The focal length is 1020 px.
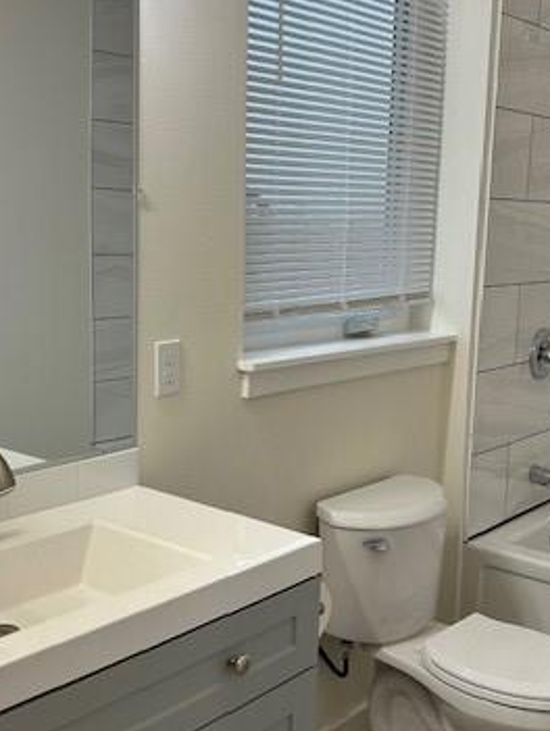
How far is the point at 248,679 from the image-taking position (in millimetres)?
1679

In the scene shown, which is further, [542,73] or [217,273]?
[542,73]

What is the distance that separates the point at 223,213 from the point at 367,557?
0.90 metres

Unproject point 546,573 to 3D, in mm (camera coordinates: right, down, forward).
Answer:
(771, 590, 2868)

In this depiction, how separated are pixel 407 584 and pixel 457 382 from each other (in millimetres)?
681

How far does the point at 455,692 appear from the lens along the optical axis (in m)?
2.30

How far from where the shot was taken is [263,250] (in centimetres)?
236

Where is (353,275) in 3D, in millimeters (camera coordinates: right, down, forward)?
(204, -234, 2649)

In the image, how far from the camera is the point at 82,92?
1898 mm

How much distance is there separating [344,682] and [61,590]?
123 cm

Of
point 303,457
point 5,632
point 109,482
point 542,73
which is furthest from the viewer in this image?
point 542,73

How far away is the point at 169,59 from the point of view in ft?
6.61

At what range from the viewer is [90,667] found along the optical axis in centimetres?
139

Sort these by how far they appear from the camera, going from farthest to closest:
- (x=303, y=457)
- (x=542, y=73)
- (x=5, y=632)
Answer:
(x=542, y=73)
(x=303, y=457)
(x=5, y=632)

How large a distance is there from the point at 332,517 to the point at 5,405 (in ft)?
3.01

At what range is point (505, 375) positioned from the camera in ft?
10.1

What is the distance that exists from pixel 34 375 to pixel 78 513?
27 centimetres

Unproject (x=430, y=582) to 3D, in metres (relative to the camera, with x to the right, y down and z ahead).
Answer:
(0.40, 0.56, 2.61)

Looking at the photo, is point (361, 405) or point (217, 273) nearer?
point (217, 273)

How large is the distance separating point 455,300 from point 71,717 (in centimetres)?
185

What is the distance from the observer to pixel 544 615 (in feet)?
9.52

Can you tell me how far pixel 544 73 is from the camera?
300 centimetres

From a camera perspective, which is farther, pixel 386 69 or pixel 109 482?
pixel 386 69
